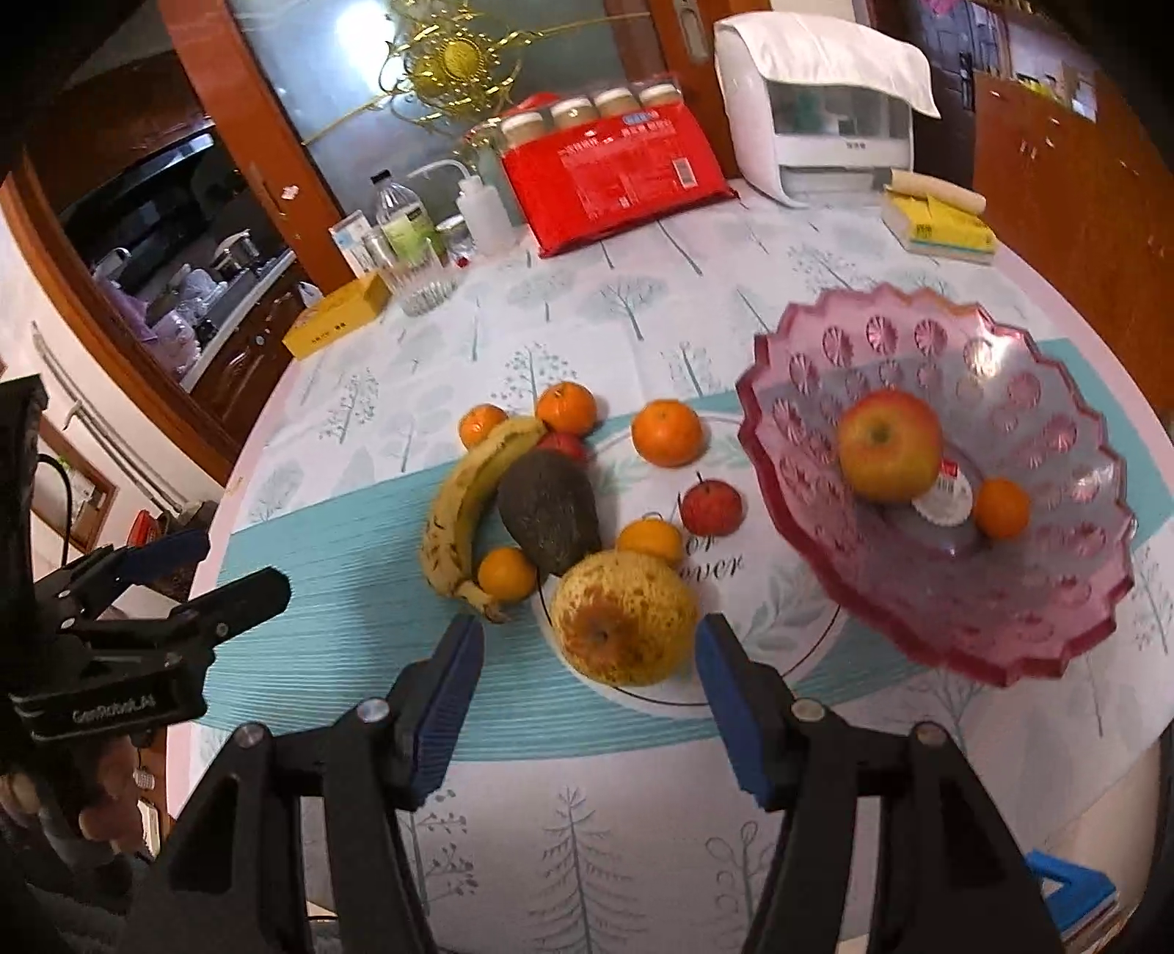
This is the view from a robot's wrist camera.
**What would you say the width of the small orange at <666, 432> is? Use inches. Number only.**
2

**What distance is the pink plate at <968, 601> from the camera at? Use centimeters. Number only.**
17

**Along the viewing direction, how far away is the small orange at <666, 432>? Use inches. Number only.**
11

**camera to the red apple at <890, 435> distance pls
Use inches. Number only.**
8

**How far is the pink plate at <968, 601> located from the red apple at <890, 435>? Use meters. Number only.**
0.10

